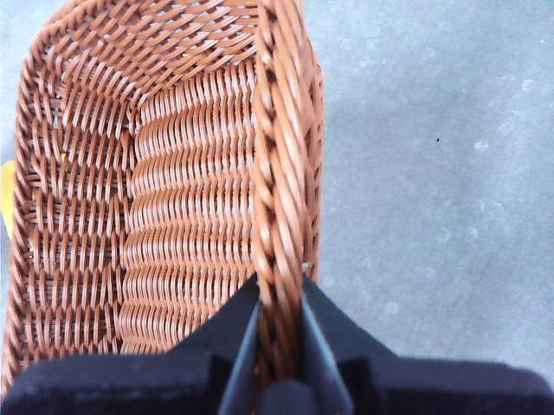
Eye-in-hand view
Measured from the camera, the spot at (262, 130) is 4.8 inches away.
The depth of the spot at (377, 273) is 14.3 inches.
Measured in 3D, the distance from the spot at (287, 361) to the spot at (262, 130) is 2.7 inches.
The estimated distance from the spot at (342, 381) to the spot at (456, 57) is 16.9 inches.
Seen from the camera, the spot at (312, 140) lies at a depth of 5.9 inches.
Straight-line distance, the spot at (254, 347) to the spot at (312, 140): 3.1 inches.
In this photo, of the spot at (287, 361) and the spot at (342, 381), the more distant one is the spot at (287, 361).
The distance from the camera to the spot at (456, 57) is 16.5 inches.
